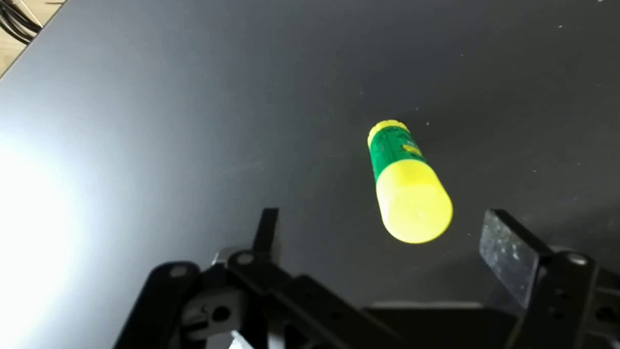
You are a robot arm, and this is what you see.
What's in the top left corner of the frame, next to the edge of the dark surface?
Some black cables
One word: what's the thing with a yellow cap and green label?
Gluestick
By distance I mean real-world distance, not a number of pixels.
distance the point at x=315, y=254 and the point at x=291, y=83
Use a full sentence.
The direct distance between the point at x=315, y=254 and the point at x=291, y=83 works out to 14.0 centimetres.
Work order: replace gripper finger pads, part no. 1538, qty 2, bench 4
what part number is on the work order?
Part no. 1538
Estimate the distance that separates the table @ x=291, y=95 and the point at x=269, y=218. Use a full sentence.
A string stretched from the table @ x=291, y=95 to the point at x=269, y=218 would measure 13.7 centimetres.
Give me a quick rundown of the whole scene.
A green and yellow glue stick sits on a dark, smooth surface, with black gripper parts along the bottom of the frame. There's a bright glare on the left side, and some black cable shows in the top left corner.
How far back from the lens is the table @ x=291, y=95? Use a full sentence.
Seen from the camera, the table @ x=291, y=95 lies at a depth of 26.1 centimetres.
